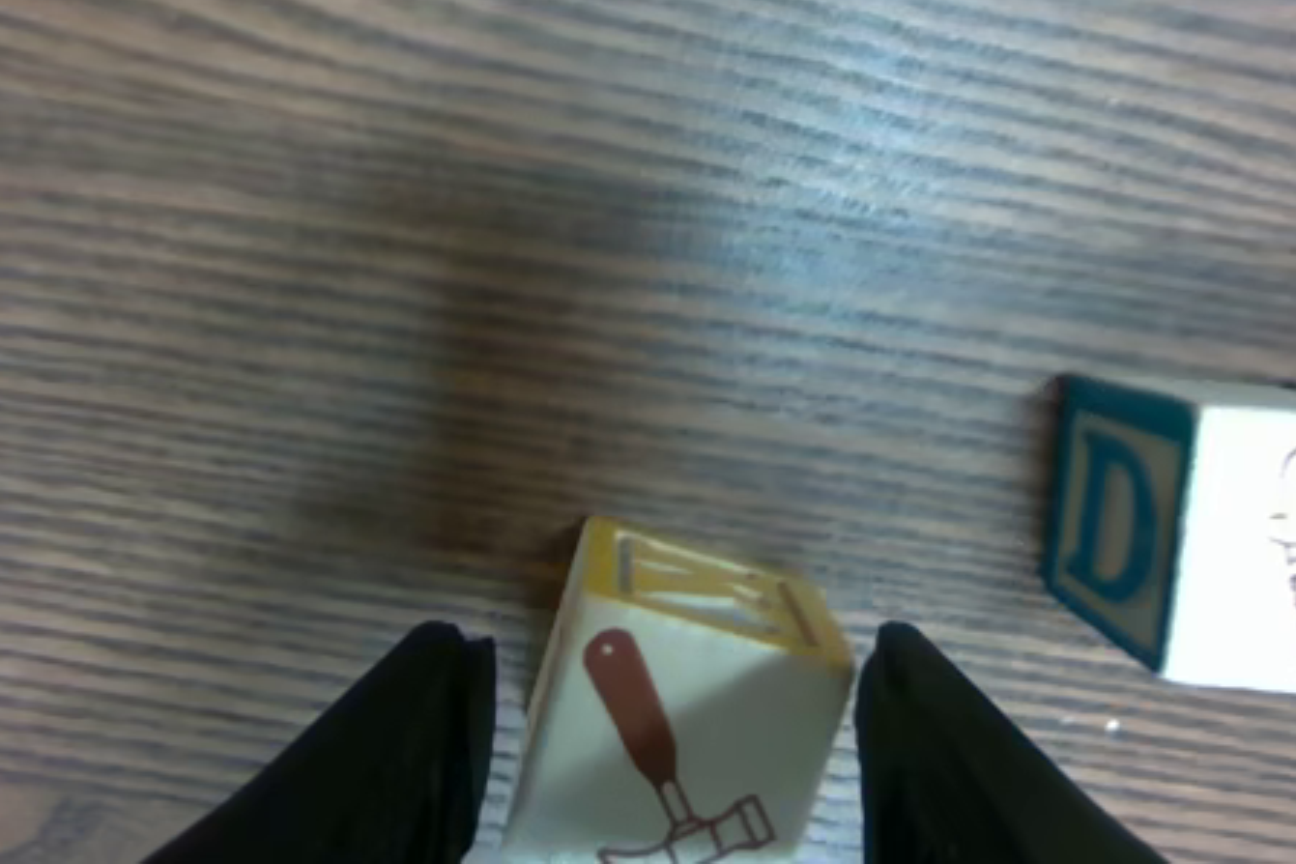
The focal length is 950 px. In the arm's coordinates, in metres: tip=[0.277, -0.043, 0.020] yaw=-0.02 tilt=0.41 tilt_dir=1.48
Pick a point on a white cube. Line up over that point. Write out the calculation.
White cube: at (1262, 526)
Going straight down, the gripper lands at: (634, 677)
Gap right in the image ≈ 0.064 m
Gap up in the image ≈ 0.015 m
Image right, in the arm's axes = (cos(yaw), sin(yaw)) = (cos(-0.02), sin(-0.02)) = (1.000, -0.020)
Image up, in the arm's axes = (-sin(yaw), cos(yaw)) = (0.020, 1.000)
Move = gap right * image right + gap up * image up = 0.064 * (1.000, -0.020) + 0.015 * (0.020, 1.000) = (0.064, 0.014) m
Target = tip + move = (0.277, -0.043) + (0.064, 0.014) = (0.341, -0.029) m
Length of the move = sqrt(0.064^2 + 0.014^2) = 0.066 m
Lined up before the move (within 0.02 m)? 0.066 >= 0.02, so no
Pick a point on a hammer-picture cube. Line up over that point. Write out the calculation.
Hammer-picture cube: at (694, 676)
Going straight down, the gripper lands at: (634, 677)
Gap right in the image ≈ 0.005 m
Gap up in the image ≈ 0.005 m
Image right, in the arm's axes = (cos(yaw), sin(yaw)) = (cos(-0.02), sin(-0.02)) = (1.000, -0.020)
Image up, in the arm's axes = (-sin(yaw), cos(yaw)) = (0.020, 1.000)
Move = gap right * image right + gap up * image up = 0.005 * (1.000, -0.020) + 0.005 * (0.020, 1.000) = (0.005, 0.005) m
Target = tip + move = (0.277, -0.043) + (0.005, 0.005) = (0.282, -0.038) m
Length of the move = sqrt(0.005^2 + 0.005^2) = 0.007 m
Lined up before the move (within 0.02 m)? 0.007 < 0.02, so yes
